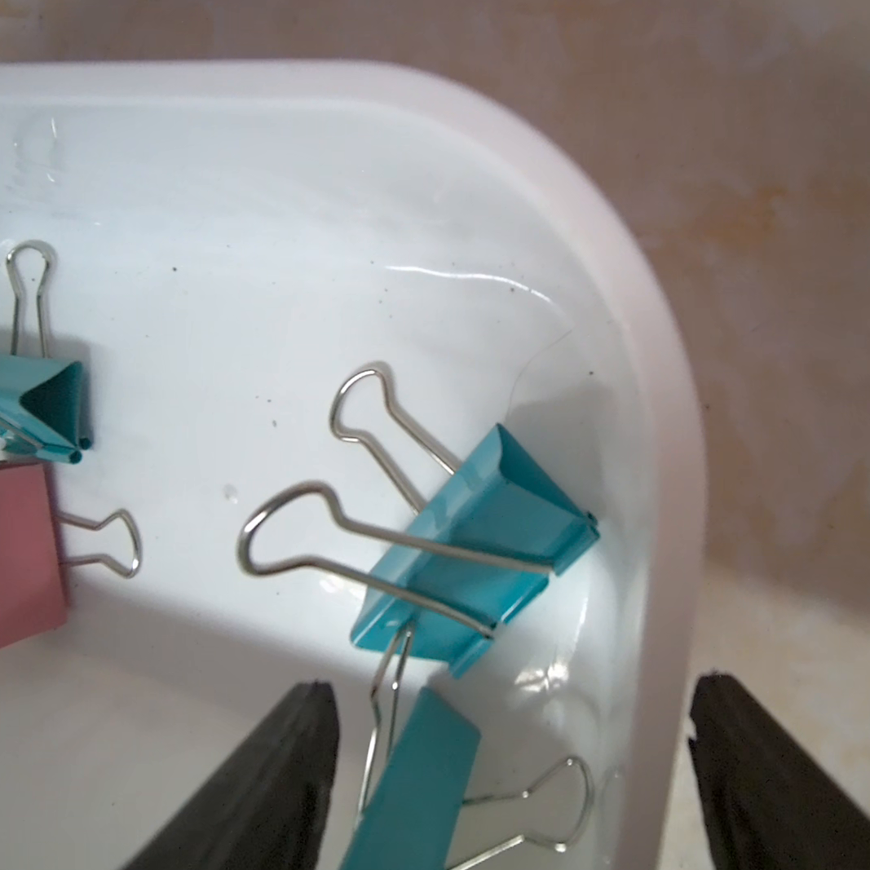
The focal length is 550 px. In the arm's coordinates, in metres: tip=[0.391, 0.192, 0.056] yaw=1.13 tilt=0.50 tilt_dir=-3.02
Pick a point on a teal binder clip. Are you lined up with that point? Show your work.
Teal binder clip: pixel (498, 529)
Going straight down, the gripper lands at: (555, 617)
Gap right in the image ~ -0.012 m
Gap up in the image ~ 0.023 m
Image right, in the arm's axes = (cos(yaw), sin(yaw)) = (cos(1.13), sin(1.13)) = (0.427, 0.904)
Image up, in the arm's axes = (-sin(yaw), cos(yaw)) = (-0.904, 0.427)
Move = gap right * image right + gap up * image up = -0.012 * (0.427, 0.904) + 0.023 * (-0.904, 0.427) = (-0.026, -0.001) m
Target = tip + move = (0.391, 0.192) + (-0.026, -0.001) = (0.365, 0.191) m
Distance to move = sqrt((-0.026)**2 + (-0.001)**2) = 0.026 m
Lined up (within 0.02 m)? 0.026 >= 0.02, so no
